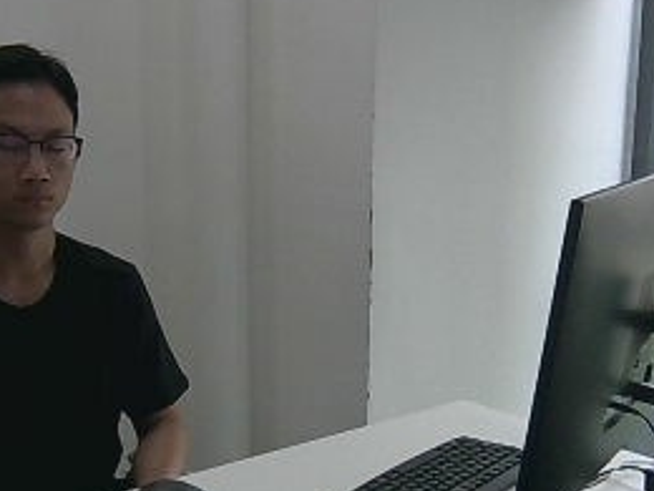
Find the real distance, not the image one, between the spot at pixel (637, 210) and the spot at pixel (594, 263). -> approximately 0.14m
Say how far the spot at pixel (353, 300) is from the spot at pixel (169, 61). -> approximately 0.75m
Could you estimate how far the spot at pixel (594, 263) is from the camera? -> approximately 1.06m
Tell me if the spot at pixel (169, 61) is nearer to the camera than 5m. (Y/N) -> Y
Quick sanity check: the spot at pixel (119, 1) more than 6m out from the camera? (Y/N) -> N
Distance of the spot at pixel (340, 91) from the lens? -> approximately 2.49m
